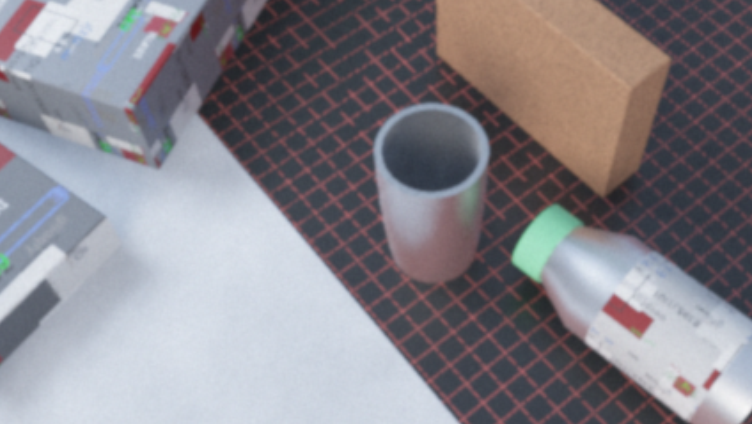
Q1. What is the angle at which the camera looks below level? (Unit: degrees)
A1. 59°

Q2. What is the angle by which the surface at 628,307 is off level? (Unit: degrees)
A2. 30°

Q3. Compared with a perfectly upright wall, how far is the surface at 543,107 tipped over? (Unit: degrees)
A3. 0°

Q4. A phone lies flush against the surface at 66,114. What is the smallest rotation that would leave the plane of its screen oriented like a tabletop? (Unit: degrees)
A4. 90°

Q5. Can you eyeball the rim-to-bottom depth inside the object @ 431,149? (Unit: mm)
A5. 70 mm

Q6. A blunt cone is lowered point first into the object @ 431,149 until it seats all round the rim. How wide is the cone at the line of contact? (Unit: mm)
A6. 38 mm

